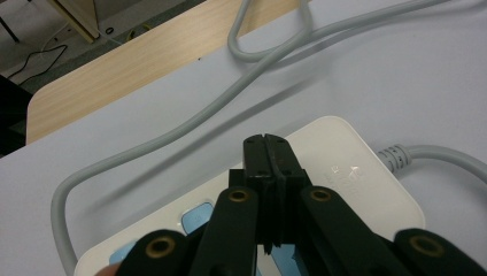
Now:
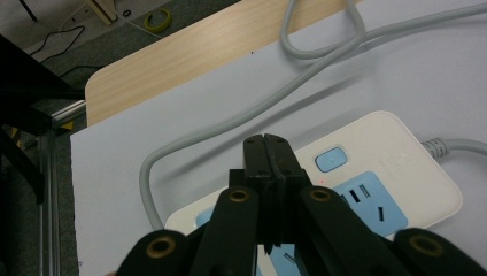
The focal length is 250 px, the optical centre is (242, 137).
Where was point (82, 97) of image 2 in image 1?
hidden
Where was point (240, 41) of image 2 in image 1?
[193, 48]
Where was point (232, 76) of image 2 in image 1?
[177, 85]
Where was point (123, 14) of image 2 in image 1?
[106, 31]
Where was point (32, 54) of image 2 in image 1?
[12, 76]
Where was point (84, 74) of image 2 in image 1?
hidden
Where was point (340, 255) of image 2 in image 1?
on the gripper
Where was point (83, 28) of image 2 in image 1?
[65, 46]
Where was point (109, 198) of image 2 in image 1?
[32, 232]
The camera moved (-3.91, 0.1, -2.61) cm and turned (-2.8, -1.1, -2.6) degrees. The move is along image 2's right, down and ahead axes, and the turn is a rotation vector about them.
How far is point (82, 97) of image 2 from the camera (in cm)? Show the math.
In image 1: hidden, so can't triangulate
Depth by eye ~ 113.1 cm
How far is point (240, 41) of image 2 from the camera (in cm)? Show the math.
In image 1: (193, 48)
Lens distortion: small
Without the rotation = (193, 48) rotated by (2.8, 1.1, 2.6) degrees = (202, 32)
Parallax in x = 202 - 240 = -38 px
Pixels from centre = 202 - 242 = -40 px
Depth = (focal length * move right - pixels from centre * move ahead) / parallax = (250 * (-3.91) - (-40) * (-2.61)) / (-38) = (-977.5 - 104.4) / (-38) = -1081.9 / (-38) = 28.5 cm
